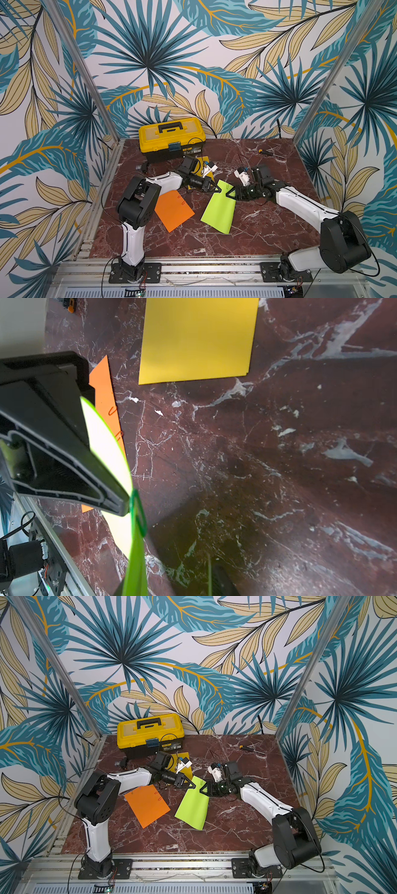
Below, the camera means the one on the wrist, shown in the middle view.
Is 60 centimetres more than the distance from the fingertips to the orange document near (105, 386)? yes
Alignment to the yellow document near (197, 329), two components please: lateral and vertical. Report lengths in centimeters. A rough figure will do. right: 2 centimetres and up: 11 centimetres
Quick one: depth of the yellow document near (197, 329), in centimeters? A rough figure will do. around 21 centimetres
